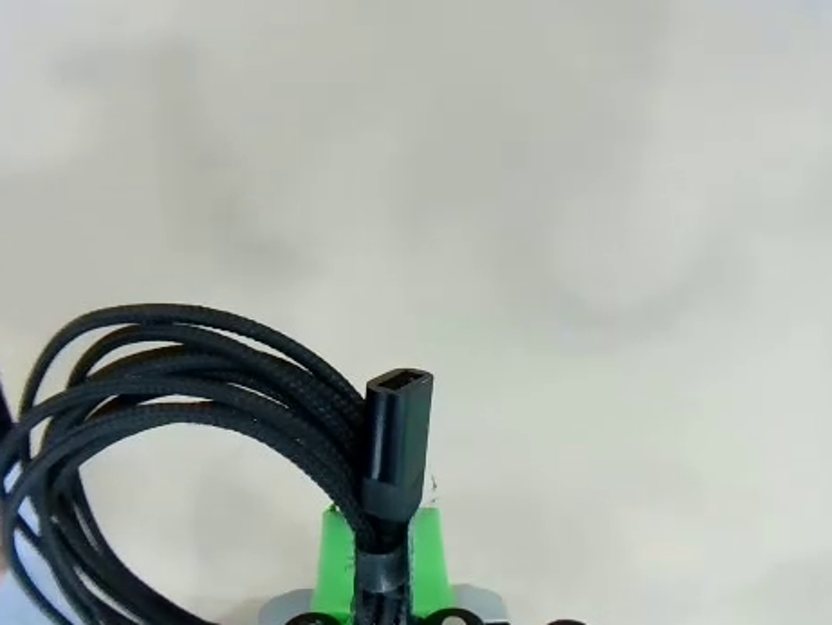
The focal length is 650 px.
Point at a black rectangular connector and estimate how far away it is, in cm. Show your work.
Position in the image: (399, 394)
Edge pixels: (367, 442), (426, 448)
Apparent span = sqrt((426 - 367)^2 + (448 - 442)^2) = 59 px
Physical span ≈ 1.2 cm
Distance = focal length * physical span / apparent span = 650 * 1.2 / 59 = 13.2 cm
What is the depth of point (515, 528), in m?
0.404
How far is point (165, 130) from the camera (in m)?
0.337
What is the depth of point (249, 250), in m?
0.357
